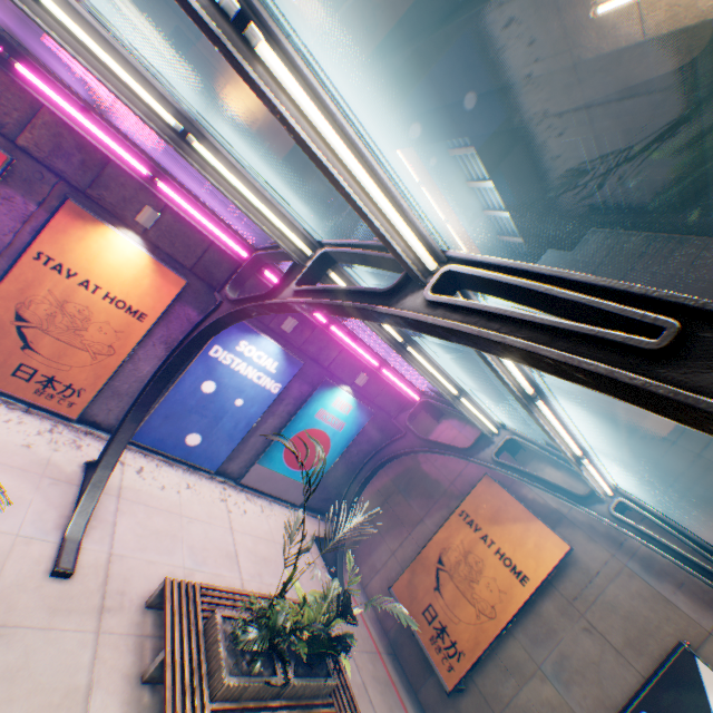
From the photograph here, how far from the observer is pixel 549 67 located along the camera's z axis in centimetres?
681

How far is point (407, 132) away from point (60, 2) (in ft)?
36.4

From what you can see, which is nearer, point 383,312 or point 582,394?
point 383,312

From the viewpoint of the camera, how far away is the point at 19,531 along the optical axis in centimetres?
592

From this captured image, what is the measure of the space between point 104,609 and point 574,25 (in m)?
12.4

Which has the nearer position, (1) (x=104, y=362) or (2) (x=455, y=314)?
(2) (x=455, y=314)

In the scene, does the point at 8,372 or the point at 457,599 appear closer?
the point at 8,372

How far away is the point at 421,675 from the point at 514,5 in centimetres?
1500

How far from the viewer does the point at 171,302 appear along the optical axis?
340 inches

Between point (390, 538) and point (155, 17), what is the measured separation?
1224 inches

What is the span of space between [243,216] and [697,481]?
12.1 metres

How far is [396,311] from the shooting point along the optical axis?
11.1 feet

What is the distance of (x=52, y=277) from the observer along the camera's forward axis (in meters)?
7.48

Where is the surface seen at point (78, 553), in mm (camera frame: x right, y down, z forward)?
(-4797, 3393, 6152)

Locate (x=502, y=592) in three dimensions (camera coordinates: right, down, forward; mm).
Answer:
(3474, 5587, 8453)

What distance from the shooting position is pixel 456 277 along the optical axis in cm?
324

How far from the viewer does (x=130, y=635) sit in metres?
5.77

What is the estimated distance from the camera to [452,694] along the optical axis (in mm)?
8750

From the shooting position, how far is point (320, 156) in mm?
2555

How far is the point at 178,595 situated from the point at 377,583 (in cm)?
723

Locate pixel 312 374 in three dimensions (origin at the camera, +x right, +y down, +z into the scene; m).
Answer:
(-1.40, 0.58, 11.32)

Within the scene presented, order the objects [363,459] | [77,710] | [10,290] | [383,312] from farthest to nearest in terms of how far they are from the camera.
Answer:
1. [363,459]
2. [10,290]
3. [77,710]
4. [383,312]

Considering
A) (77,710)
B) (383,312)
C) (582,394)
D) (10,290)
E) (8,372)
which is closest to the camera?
(383,312)
